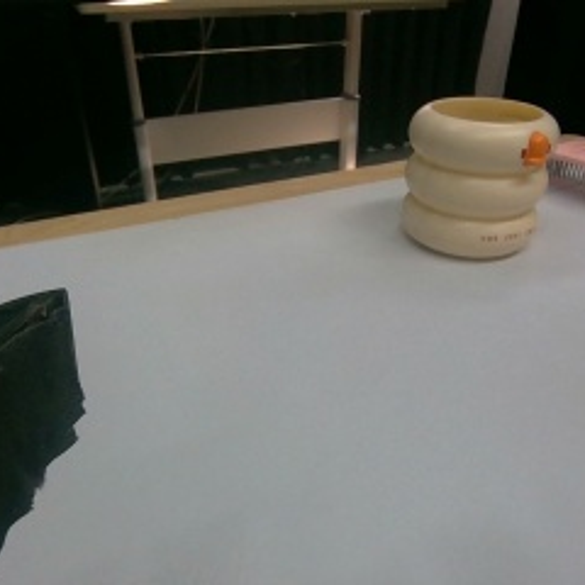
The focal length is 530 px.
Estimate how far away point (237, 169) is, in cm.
227.3
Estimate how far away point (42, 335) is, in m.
0.079
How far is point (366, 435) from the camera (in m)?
0.249
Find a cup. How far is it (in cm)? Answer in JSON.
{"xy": [483, 140], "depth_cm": 34.5}
